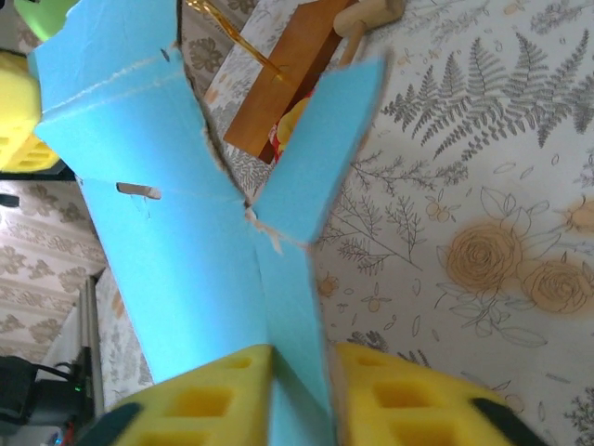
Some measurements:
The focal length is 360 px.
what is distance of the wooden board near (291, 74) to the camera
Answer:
43 centimeters.
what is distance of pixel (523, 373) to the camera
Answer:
18 centimeters.
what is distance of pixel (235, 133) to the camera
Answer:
48 centimeters.
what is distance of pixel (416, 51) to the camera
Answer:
32 centimeters.
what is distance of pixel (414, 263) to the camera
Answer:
24 centimeters.
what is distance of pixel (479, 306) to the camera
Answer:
20 centimeters.
